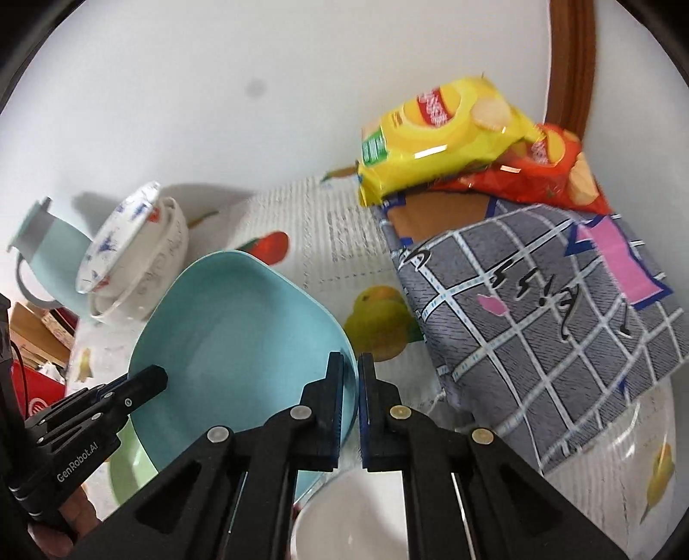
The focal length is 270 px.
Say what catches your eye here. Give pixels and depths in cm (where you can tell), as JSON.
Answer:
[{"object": "grey checked cloth", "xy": [538, 328], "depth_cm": 15.1}, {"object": "yellow snack bag", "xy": [439, 138], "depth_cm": 19.4}, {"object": "pale teal jug", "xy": [51, 258]}, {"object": "white dish", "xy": [349, 517]}]

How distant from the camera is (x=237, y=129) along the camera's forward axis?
0.897 feet

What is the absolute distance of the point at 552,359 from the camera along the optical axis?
0.452ft

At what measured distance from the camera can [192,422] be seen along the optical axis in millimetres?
142

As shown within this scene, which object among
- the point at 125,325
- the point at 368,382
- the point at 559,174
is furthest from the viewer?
the point at 125,325

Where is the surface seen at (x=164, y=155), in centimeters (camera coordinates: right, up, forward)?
(-26.1, 19.5, 26.8)

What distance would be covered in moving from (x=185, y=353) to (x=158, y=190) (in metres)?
0.213

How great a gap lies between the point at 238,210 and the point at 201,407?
0.276 m

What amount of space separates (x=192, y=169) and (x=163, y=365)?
0.950ft

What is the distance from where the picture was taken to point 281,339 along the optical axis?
150mm

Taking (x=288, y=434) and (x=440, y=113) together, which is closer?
(x=288, y=434)

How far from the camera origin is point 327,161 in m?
0.339

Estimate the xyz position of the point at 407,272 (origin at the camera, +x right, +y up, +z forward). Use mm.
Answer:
(40, 15, 182)

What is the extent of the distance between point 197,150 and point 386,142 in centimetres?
25.5

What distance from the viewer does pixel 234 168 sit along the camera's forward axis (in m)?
0.318

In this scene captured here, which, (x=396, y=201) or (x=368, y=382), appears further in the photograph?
(x=396, y=201)

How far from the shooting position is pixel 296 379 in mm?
144

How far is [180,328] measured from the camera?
15.6cm
